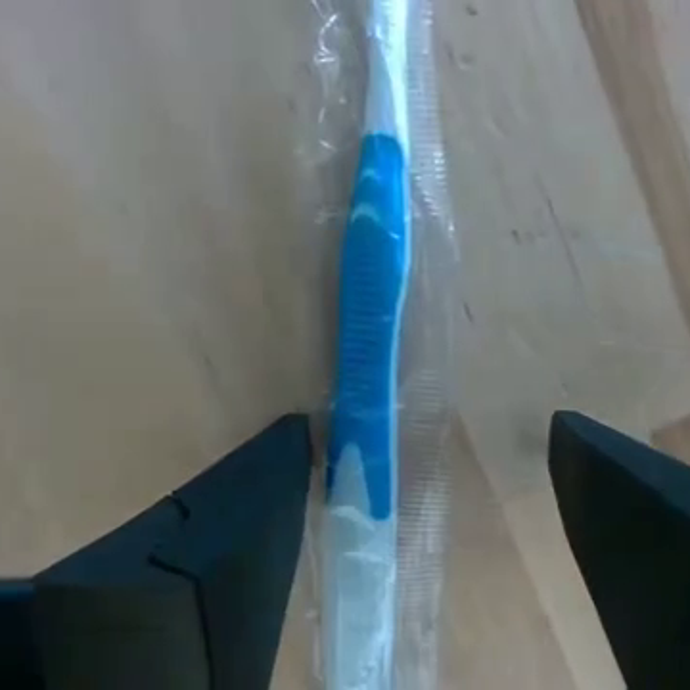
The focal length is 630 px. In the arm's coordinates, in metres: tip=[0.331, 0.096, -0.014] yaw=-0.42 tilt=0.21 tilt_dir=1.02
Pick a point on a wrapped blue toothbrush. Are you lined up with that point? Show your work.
Wrapped blue toothbrush: pixel (368, 345)
Where the gripper would land: (442, 444)
Gap right in the image ~ -0.013 m
Gap up in the image ~ 0.019 m
Image right, in the arm's axes = (cos(yaw), sin(yaw)) = (cos(-0.42), sin(-0.42)) = (0.913, -0.408)
Image up, in the arm's axes = (-sin(yaw), cos(yaw)) = (0.408, 0.913)
Move = gap right * image right + gap up * image up = -0.013 * (0.913, -0.408) + 0.019 * (0.408, 0.913) = (-0.004, 0.023) m
Goal = tip + move = (0.331, 0.096) + (-0.004, 0.023) = (0.327, 0.119) m
Length of the move = sqrt((-0.004)**2 + 0.023**2) = 0.023 m
Lined up (within 0.02 m)? 0.023 >= 0.02, so no
